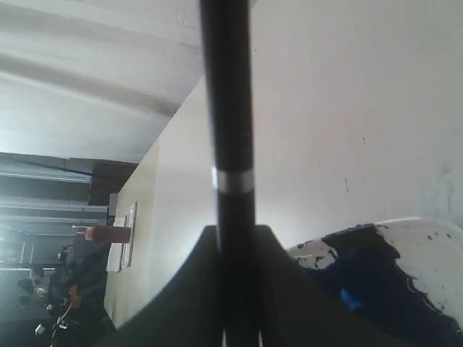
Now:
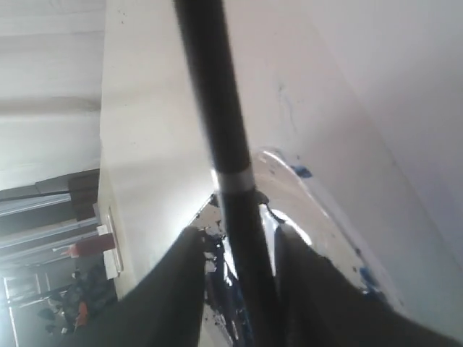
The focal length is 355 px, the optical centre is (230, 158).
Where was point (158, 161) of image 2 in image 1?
hidden
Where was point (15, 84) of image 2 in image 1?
[106, 70]
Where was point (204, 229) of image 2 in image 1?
[298, 260]
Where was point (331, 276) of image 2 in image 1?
on the gripper
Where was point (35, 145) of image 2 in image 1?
[91, 126]
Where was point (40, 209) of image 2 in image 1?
[57, 182]
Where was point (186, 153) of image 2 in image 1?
[287, 187]
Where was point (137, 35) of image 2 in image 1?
[264, 73]
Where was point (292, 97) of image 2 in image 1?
[457, 183]
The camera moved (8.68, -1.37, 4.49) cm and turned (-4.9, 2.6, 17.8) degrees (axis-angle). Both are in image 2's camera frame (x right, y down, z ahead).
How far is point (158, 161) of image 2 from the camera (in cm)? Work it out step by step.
Match in image 1: hidden, so can't triangulate
Estimated depth ≈ 45.0 cm
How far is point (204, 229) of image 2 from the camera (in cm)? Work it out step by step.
Match in image 1: (298, 260)
Lens distortion: small
With the camera's turn undone = (298, 260) rotated by (4.9, -2.6, -17.8) degrees = (303, 205)
Shift in x = 303 - 204 = 99 px
Pixels from centre = 303 - 230 = 73 px
Depth = (focal length × move right - pixels from centre × move ahead) / shift = (355 × 8.68 - 73 × 4.49) / 99 = (3081.4 - 327.77) / 99 = 2753.63 / 99 = 27.8 cm
